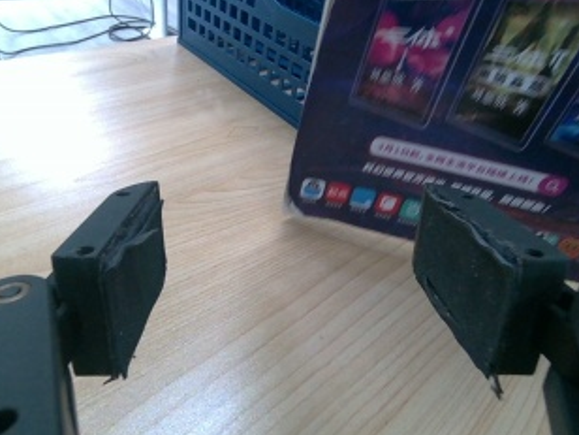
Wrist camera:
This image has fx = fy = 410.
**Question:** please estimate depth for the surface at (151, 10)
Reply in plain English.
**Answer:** The surface at (151, 10) has a depth from the camera of 1956 millimeters.

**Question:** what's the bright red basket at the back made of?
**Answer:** it's dark blue, not red, and looks like plastic

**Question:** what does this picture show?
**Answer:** a gripper's open black fingers over a light wooden surface, with a dark printed panel and a blue plastic basket behind them.

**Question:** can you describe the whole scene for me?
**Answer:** two black gripper fingers reach in from the left and right over a light wood-grain surface. behind them is a dark printed board or box with pictures, chinese text and a row of small colorful icons, and a dark blue perforated basket sits behind that. a dark cable is in the top left corner, and bright light reflects off the surface on the left.

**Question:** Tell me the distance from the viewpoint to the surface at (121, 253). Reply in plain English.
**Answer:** The camera is separated from the surface at (121, 253) by 77 millimeters.

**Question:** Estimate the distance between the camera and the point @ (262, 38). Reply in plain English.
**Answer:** From the viewpoint of this photo, the point @ (262, 38) is 353 millimeters away.

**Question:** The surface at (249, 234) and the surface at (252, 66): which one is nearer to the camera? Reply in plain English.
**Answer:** Looking at the surface at (249, 234) and the surface at (252, 66), what sits nearer the lens is the surface at (249, 234).

